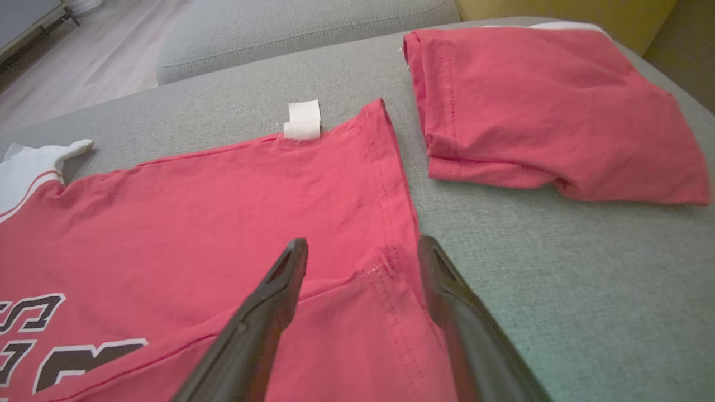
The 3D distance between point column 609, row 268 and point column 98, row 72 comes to 210.4 centimetres.
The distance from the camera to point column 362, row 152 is 18.2 centimetres.
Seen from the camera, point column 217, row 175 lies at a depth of 19.5 centimetres.
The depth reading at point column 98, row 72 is 137.7 centimetres.
